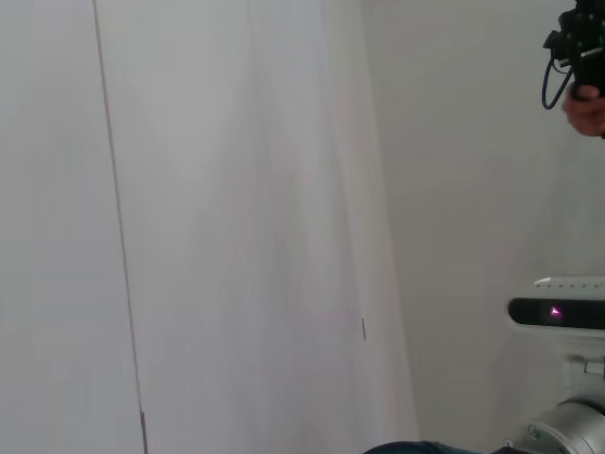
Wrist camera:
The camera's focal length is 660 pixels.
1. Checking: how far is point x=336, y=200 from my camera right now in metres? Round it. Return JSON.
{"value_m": 1.2}
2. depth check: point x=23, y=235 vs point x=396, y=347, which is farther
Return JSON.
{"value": "point x=396, y=347"}
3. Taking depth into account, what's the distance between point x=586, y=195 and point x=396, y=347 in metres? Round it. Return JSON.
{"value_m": 0.5}
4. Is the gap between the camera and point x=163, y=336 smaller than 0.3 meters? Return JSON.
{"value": false}
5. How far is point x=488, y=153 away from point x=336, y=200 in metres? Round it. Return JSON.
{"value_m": 0.5}
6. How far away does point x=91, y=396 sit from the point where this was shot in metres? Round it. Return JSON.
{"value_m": 0.5}
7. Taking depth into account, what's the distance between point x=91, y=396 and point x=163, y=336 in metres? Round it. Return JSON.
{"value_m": 0.1}
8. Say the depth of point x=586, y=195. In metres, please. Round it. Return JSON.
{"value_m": 1.5}
